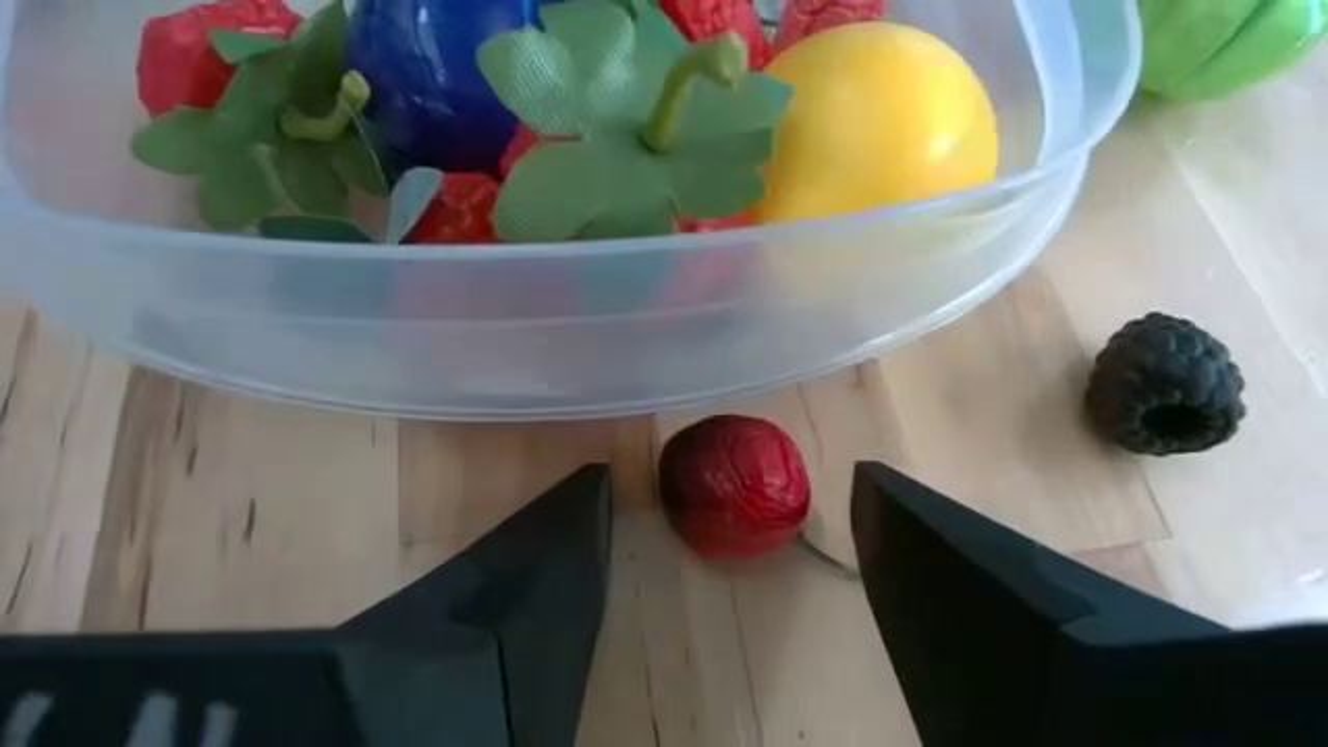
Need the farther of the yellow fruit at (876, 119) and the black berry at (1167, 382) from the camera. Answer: the black berry
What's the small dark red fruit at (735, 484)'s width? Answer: 0.022 m
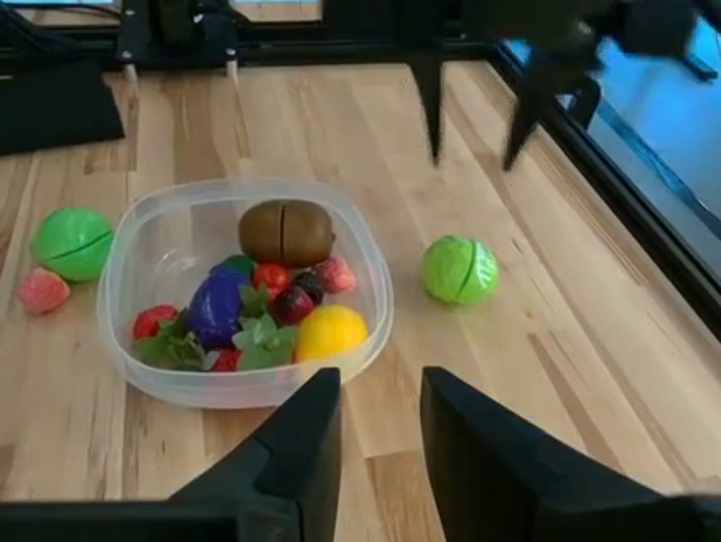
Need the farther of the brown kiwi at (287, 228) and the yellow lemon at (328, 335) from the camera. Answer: the brown kiwi
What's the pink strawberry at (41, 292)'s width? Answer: 0.028 m
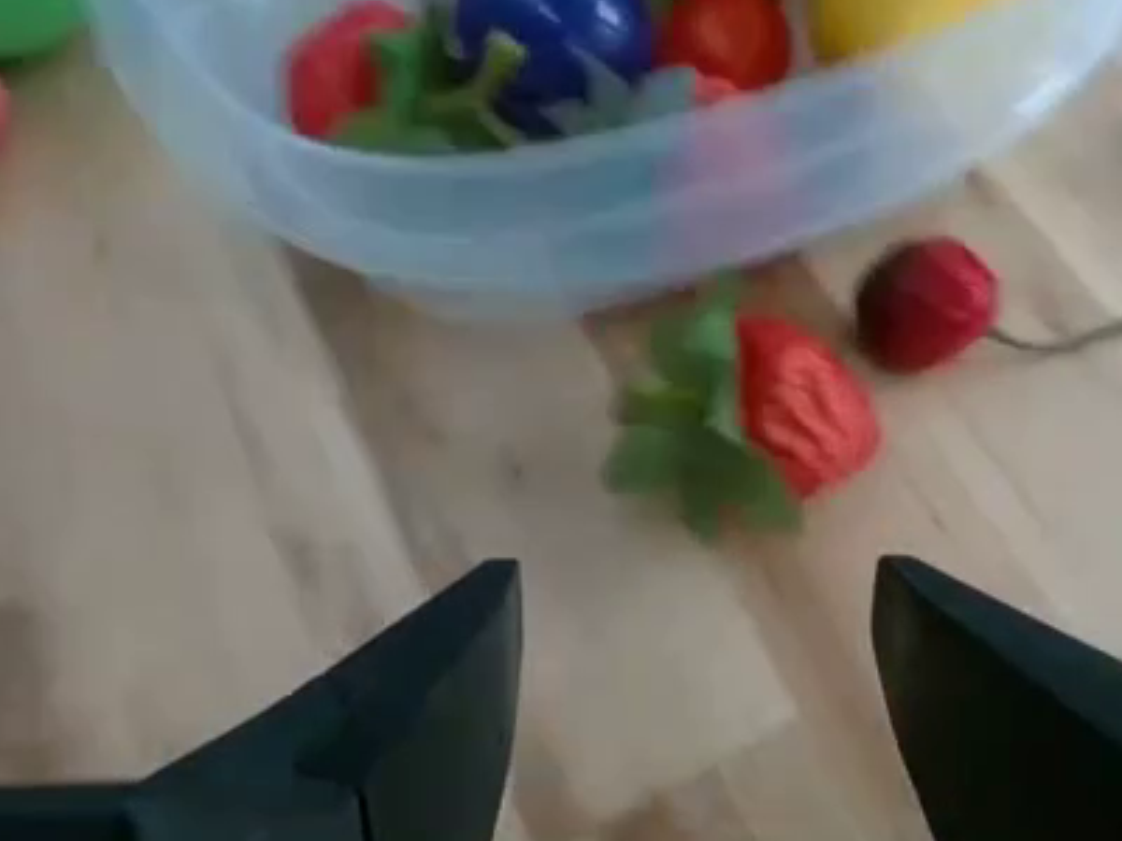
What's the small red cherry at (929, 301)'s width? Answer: 0.024 m
